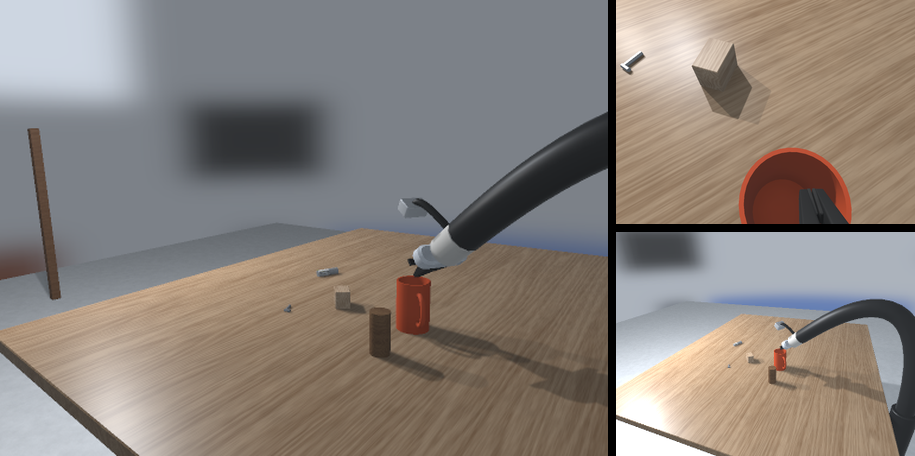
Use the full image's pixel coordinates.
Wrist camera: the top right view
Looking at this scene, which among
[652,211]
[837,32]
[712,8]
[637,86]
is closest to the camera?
[652,211]

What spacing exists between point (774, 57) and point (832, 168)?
210 millimetres

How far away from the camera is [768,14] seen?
0.353 m

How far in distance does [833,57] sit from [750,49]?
12.1 centimetres

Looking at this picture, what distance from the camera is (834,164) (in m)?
0.238

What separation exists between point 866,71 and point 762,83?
0.477 feet

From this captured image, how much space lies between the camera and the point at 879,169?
23.5 centimetres

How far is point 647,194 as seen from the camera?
0.224 m

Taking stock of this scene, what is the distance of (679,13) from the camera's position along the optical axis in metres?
0.355

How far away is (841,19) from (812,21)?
0.048 meters

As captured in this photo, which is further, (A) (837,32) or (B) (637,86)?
(A) (837,32)

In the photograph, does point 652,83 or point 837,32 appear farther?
point 837,32

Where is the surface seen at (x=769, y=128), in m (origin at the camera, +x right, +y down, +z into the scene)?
(0.005, 0.020, 0.258)

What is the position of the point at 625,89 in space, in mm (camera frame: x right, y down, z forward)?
(-186, -29, 285)

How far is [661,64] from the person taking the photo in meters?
0.305

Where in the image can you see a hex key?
(631, 61)

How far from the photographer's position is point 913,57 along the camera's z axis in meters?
0.310

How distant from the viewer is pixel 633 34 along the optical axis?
33.2 centimetres

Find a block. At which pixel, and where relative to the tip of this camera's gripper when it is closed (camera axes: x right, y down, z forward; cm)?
(715, 64), offset (-8.4, -10.2, 13.0)
